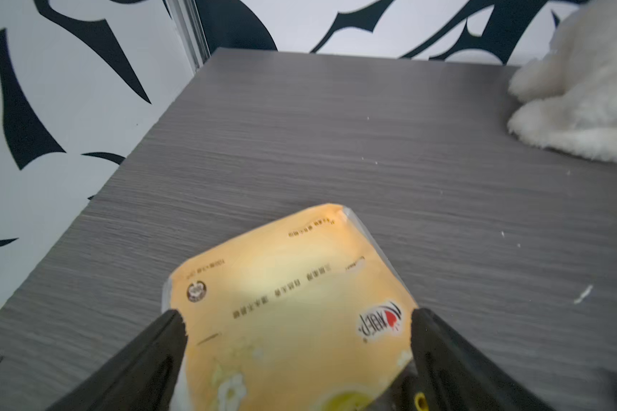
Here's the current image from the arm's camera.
Input: Along the gripper's pointing direction, how far is the fingertip plane from the yellow tissue pack at (x=294, y=304)?
Options: 2 in | 1 in
Output: 1 in
Input: Would the tool's pointing direction hit within 2 in of the yellow tissue pack at (x=294, y=304)?
Options: No | Yes
Output: Yes
